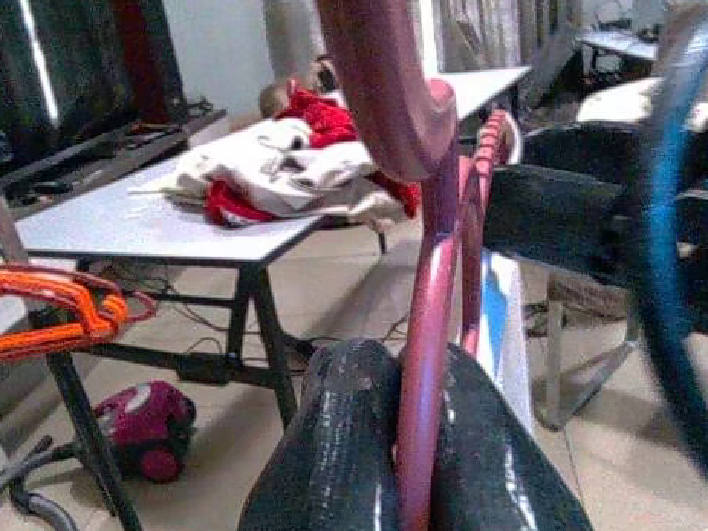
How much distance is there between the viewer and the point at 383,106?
0.06m

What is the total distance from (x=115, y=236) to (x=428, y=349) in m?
0.95

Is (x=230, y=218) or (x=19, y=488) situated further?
(x=19, y=488)

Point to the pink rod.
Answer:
[431, 257]

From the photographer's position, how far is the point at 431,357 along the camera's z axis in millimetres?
72

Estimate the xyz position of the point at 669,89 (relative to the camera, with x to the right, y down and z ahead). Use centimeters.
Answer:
(4.1, -2.3, 8.2)

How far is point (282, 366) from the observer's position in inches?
34.91

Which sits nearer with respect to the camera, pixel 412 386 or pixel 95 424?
pixel 412 386

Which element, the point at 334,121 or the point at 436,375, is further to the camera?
the point at 334,121

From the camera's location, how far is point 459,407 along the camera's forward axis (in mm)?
72

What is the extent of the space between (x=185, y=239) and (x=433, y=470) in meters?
0.85

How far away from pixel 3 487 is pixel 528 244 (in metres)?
1.48

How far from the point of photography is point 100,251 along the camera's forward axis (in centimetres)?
88.9

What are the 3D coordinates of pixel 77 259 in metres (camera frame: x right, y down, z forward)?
(-0.411, -0.009, 0.911)

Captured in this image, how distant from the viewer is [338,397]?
2.82 inches

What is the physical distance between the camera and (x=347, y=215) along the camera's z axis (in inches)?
35.93

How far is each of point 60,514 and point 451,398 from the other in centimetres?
136.7

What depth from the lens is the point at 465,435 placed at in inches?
2.68
